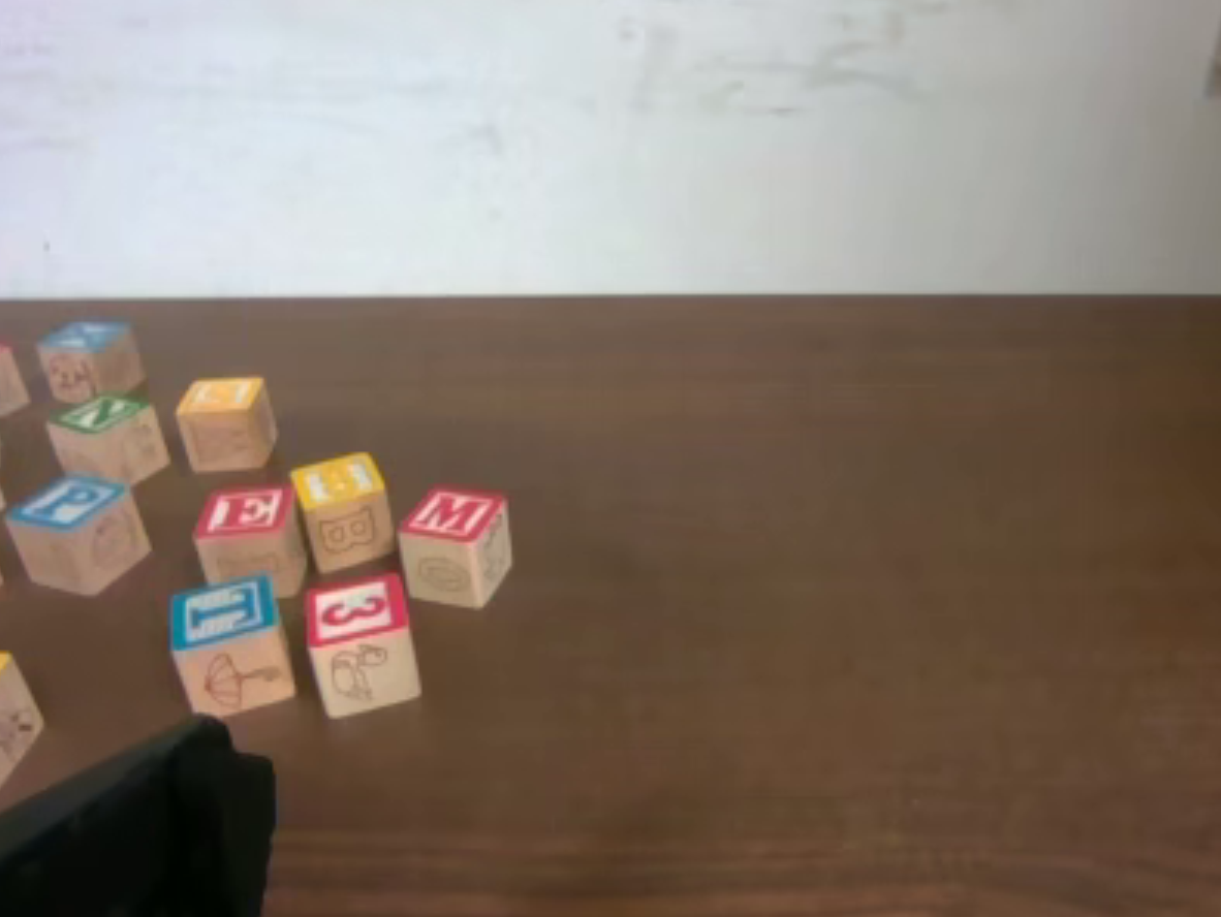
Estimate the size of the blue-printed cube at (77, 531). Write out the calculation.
Real span ≈ 4.4 cm
Endpoints: (54, 483), (106, 588)
Span in pixels = √((106 − 54)² + (588 − 483)²) = 117 px
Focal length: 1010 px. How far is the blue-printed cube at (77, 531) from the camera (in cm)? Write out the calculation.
Depth = focal length × real span ÷ span in pixels = 1010 × 4.4 ÷ 117 = 38.0 cm
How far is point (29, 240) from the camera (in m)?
0.588
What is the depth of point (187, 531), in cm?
41.0
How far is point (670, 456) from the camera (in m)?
0.468
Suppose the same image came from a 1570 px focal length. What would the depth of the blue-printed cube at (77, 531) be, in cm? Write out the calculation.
Depth = focal length × real span ÷ span in pixels = 1570 × 4.4 ÷ 117 = 59.0 cm
